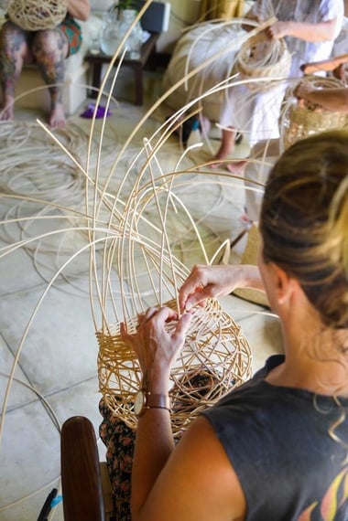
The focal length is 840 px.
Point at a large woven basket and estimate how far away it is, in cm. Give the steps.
Pixel: (190, 370)
Opposite edges: (99, 385), (249, 348)
Apparent size = √((249 − 99)² + (385 − 348)²) = 154 px
Actual size ≈ 29.0 cm
Depth = focal length × actual size ÷ apparent size = 840 × 29.0 ÷ 154 = 158.2 cm
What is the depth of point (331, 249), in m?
1.135
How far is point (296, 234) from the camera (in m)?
1.150
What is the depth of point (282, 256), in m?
1.172
